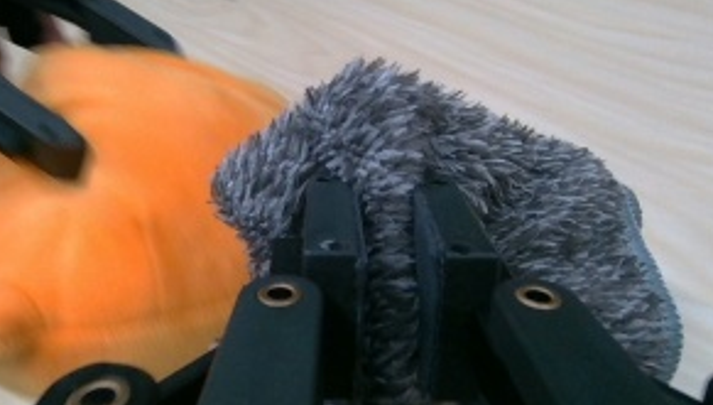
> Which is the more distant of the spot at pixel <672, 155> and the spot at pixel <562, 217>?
In this photo, of the spot at pixel <672, 155> and the spot at pixel <562, 217>, the more distant one is the spot at pixel <672, 155>.
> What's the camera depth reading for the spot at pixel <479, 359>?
In camera coordinates, the spot at pixel <479, 359> has a depth of 7.5 centimetres.
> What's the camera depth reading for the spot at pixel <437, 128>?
The estimated depth of the spot at pixel <437, 128> from the camera is 11.4 centimetres.
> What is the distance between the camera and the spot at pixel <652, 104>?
Seen from the camera, the spot at pixel <652, 104> lies at a depth of 25.4 centimetres.
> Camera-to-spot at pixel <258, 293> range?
From the viewpoint of this photo, the spot at pixel <258, 293> is 6.9 centimetres away.
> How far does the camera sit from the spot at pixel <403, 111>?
The z-distance from the camera to the spot at pixel <403, 111> is 11.0 centimetres.
